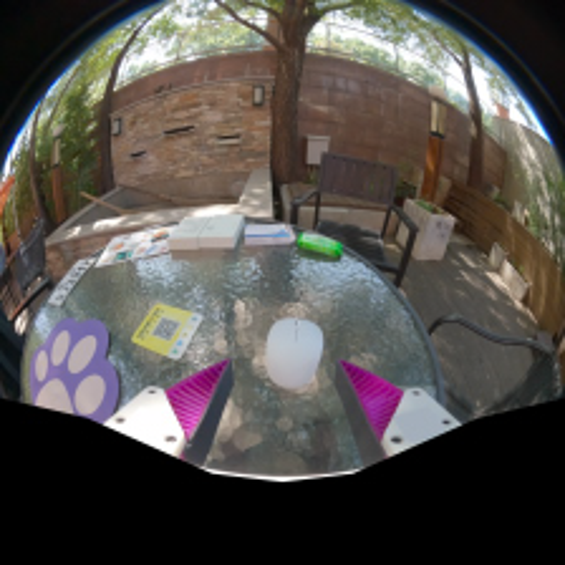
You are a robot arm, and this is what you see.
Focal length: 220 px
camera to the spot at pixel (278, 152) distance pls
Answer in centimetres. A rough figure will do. 257 centimetres.
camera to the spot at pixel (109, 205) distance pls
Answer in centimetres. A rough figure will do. 216 centimetres.
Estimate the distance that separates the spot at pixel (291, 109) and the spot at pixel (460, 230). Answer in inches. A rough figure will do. 132 inches.
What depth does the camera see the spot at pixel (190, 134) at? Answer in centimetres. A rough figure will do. 235 centimetres.
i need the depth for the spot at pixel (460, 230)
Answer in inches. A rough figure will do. 112 inches.
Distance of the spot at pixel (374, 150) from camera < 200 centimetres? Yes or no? No.
